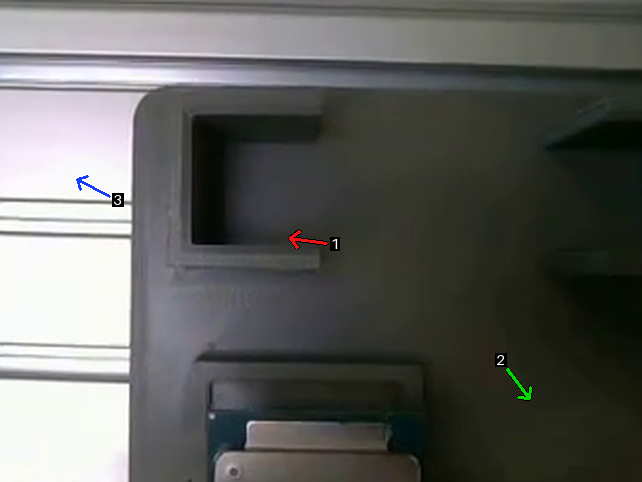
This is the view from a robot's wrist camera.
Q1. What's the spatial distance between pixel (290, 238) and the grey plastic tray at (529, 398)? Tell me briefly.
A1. I get 3.0 in.

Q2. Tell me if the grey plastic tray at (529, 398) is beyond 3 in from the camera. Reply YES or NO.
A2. YES

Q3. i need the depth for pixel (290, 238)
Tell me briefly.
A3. It's about 8.0 in away.

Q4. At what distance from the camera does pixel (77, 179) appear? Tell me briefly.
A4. I'd estimate 8.2 in.

